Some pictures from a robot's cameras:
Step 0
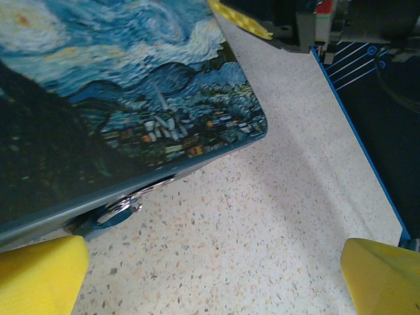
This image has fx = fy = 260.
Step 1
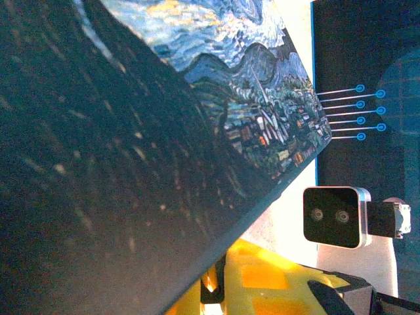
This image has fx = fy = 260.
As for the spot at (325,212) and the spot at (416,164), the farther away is the spot at (416,164).
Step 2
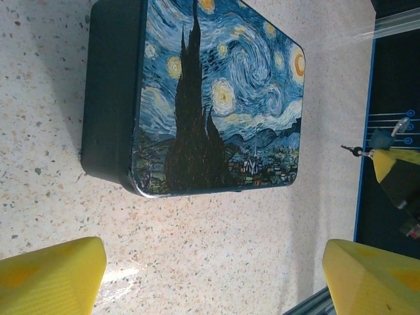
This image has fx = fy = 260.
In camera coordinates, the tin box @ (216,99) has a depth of 6.2in.
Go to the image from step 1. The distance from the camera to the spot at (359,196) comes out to 6.7in.
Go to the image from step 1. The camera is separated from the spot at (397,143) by 21.5in.
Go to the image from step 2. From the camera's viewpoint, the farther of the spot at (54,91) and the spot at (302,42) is the spot at (302,42).
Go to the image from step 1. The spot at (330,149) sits 24.6in from the camera.
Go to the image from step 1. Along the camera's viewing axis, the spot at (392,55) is 21.6in out.
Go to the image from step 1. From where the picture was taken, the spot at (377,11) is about 22.1in away.
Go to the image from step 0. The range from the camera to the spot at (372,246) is 3.2in.
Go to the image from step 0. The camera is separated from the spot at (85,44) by 3.5in.
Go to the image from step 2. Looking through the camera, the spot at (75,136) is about 6.7in away.
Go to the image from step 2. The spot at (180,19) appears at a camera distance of 5.3in.
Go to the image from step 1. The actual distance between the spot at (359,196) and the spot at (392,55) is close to 21.2in.
